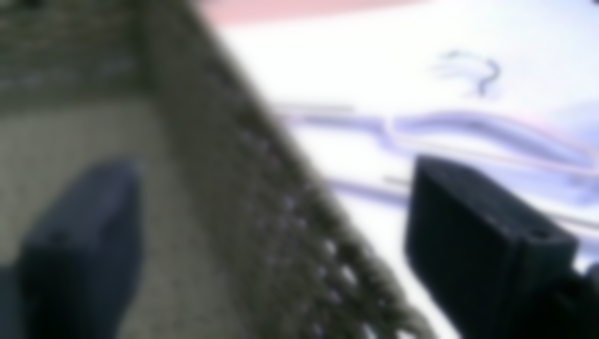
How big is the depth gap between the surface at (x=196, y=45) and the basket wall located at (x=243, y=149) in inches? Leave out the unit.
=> 1.3
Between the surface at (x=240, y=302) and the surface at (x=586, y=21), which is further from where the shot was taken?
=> surface at (x=586, y=21)
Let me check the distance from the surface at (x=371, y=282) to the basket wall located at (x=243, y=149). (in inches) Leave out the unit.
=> 3.7
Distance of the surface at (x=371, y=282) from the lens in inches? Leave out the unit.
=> 5.3
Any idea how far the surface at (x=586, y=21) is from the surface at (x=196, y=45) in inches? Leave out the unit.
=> 23.2
